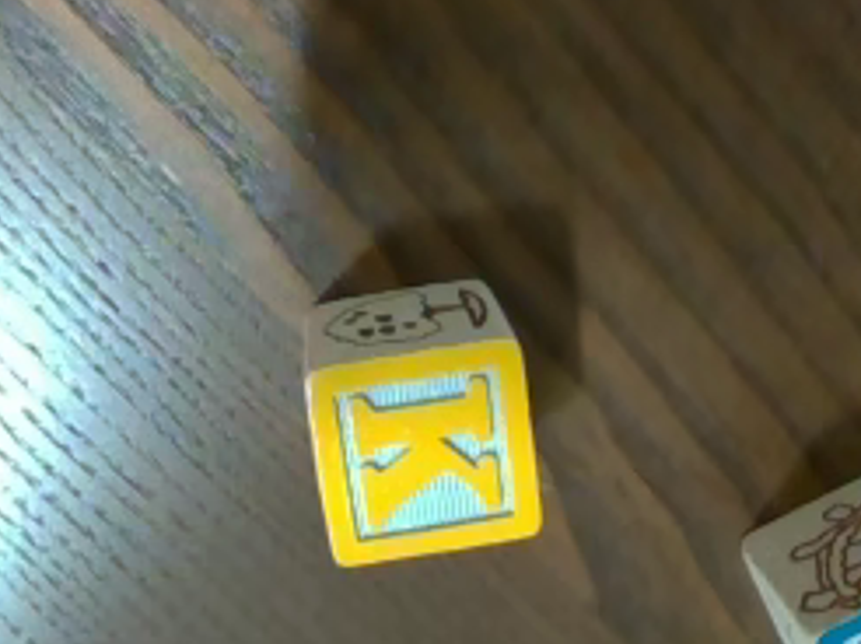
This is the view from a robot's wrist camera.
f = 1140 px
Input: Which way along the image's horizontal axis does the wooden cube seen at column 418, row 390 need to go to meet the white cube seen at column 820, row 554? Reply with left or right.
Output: Right
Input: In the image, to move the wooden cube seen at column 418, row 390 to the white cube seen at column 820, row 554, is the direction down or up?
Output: Down
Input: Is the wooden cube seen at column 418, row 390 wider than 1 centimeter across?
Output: Yes
